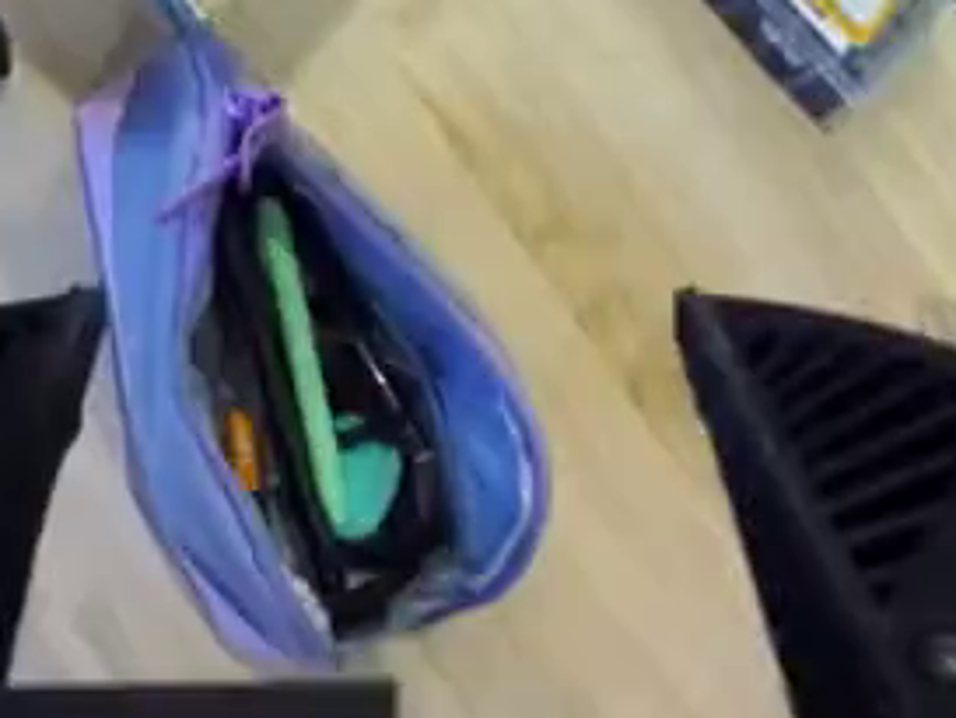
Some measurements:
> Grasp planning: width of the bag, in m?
0.115
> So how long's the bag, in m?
0.214
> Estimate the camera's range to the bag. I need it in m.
0.384
